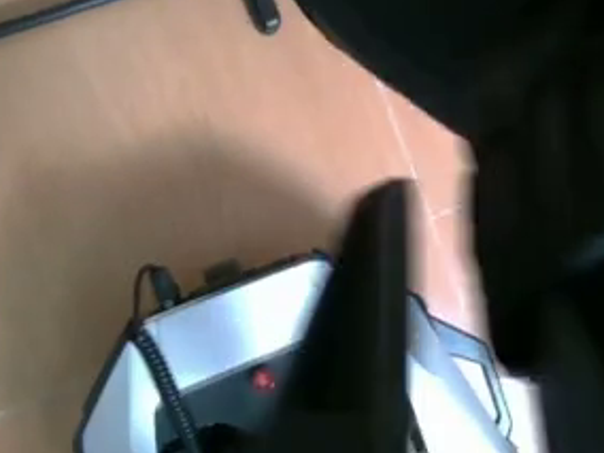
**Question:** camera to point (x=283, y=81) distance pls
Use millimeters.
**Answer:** 1139mm

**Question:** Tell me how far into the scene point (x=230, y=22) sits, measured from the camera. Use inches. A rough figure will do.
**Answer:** 44in

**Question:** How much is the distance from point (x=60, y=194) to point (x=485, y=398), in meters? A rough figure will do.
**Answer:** 0.70m

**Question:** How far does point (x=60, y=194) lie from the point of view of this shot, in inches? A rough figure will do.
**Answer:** 43in

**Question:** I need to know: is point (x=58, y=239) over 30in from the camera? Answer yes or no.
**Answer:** yes

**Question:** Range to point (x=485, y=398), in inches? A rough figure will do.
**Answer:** 38in

